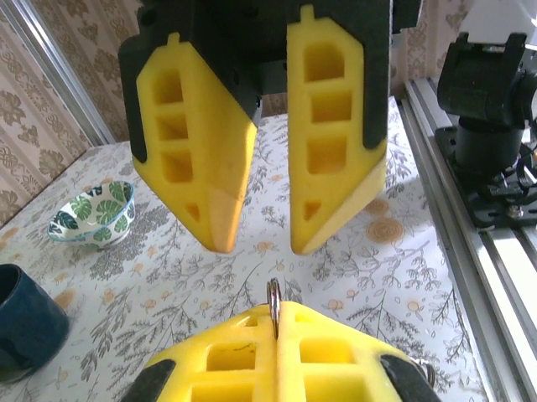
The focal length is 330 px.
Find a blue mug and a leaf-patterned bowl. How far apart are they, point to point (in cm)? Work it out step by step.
Blue mug: pixel (34, 324), depth ≈ 31.4 cm
Leaf-patterned bowl: pixel (96, 219), depth ≈ 49.3 cm
Offset across the image ≈ 9.9 cm
Depth offset = 49.3 - 31.4 = 17.9 cm
Distance = √(offset across the image² + depth offset²) = √(9.9² + 17.9²) = 20.5 cm
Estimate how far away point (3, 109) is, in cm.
62.4
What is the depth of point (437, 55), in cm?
59.7
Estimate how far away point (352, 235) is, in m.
0.36
